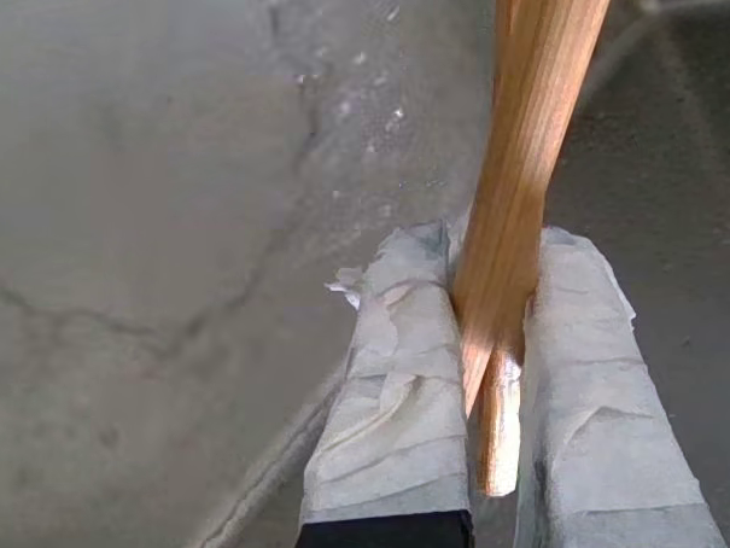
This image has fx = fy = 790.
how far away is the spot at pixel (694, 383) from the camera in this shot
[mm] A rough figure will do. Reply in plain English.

Somewhere near 275 mm.

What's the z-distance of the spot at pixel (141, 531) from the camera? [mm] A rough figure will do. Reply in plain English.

356 mm.

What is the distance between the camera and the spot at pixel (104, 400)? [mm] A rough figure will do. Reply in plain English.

Somewhere near 348 mm.

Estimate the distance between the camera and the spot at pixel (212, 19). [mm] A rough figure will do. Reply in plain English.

Estimated at 357 mm.

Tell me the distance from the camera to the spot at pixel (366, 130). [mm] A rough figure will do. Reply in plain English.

Close to 392 mm.

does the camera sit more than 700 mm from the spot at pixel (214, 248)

no

